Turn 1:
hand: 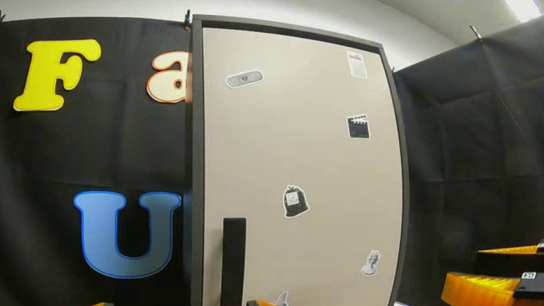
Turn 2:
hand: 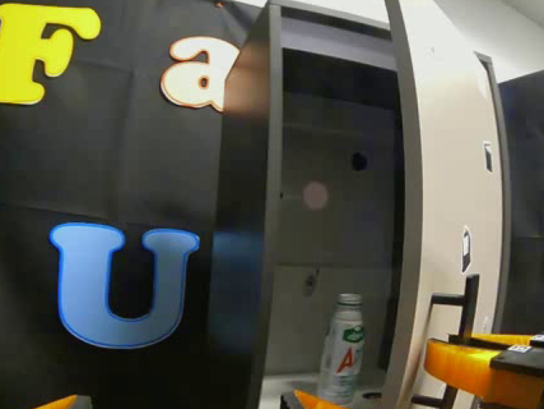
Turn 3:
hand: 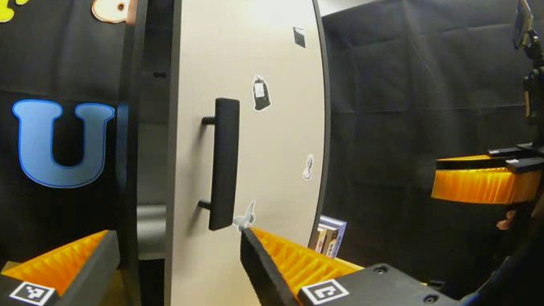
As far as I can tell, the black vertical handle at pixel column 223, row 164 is twenty-eight centimetres from the camera.
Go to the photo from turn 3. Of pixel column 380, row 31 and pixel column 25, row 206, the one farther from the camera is pixel column 380, row 31.
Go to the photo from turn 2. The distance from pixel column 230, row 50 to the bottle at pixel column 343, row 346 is eighty-four centimetres.
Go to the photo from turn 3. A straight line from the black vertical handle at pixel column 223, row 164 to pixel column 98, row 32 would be seventy-two centimetres long.
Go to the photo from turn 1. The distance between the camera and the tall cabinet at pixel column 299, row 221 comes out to forty-one centimetres.
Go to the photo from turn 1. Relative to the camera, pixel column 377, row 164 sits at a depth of forty-eight centimetres.
